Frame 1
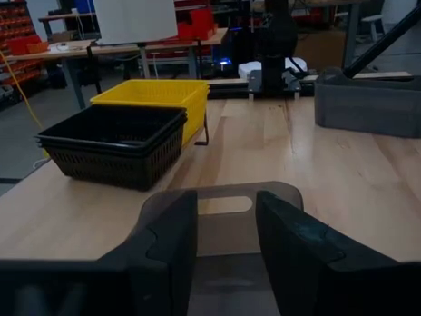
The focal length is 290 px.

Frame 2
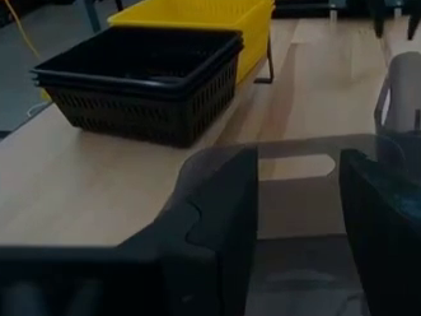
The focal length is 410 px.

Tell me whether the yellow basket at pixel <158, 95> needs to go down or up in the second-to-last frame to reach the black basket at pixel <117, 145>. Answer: down
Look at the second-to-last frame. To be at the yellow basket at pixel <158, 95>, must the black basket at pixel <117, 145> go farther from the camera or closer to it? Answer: farther
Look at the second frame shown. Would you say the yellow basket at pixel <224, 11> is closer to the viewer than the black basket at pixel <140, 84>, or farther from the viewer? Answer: farther
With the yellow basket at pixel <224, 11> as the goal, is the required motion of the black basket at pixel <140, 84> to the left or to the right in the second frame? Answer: right
